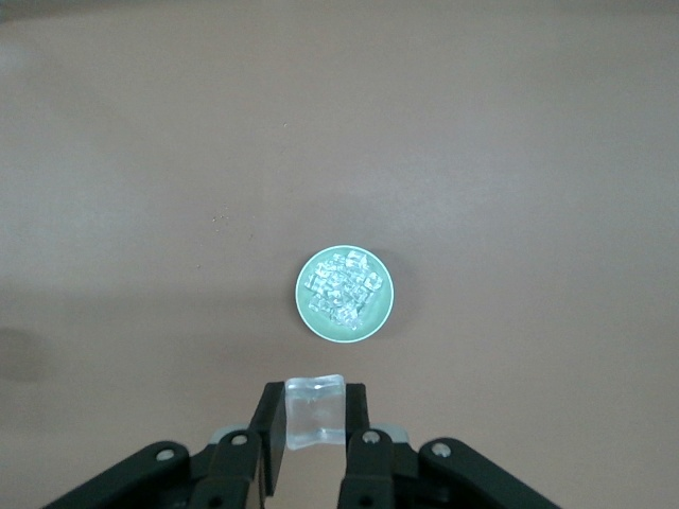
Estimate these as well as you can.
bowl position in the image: (344, 295)
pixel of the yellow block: Can't see any yellow block.
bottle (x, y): Not in this picture.
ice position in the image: (314, 411)
